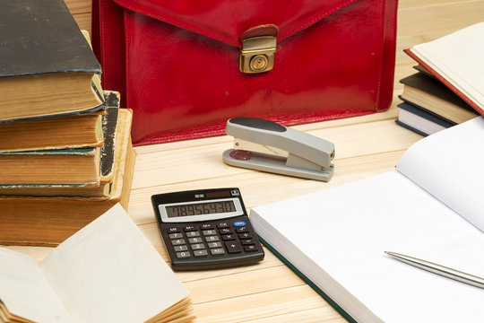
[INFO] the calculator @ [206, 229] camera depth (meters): 1.16
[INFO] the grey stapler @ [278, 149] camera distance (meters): 1.30
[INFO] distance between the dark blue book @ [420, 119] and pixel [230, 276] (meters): 0.41
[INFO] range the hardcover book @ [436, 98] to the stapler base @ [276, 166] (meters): 0.24
